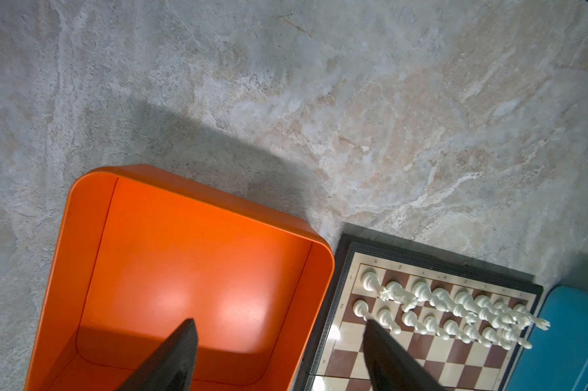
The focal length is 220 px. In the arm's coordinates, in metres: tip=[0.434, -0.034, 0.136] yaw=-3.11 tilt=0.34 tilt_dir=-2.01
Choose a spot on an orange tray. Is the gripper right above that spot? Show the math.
Orange tray: at (186, 259)
Spot straight below the gripper: (257, 237)
Error right in the image ~ -0.066 m
Error up in the image ~ -0.016 m
Image right, in the arm's axes = (cos(yaw), sin(yaw)) = (cos(-3.11), sin(-3.11)) = (-1.000, -0.032)
Image up, in the arm's axes = (-sin(yaw), cos(yaw)) = (0.032, -1.000)
Move = error right * image right + error up * image up = -0.066 * (-1.000, -0.032) + (-0.016) * (0.032, -1.000) = (0.065, 0.018) m
Target = tip + move = (0.434, -0.034) + (0.065, 0.018) = (0.499, -0.016) m
Length of the move = sqrt(0.065**2 + 0.018**2) = 0.067 m
Lined up (within 0.02 m)? 0.067 >= 0.02, so no
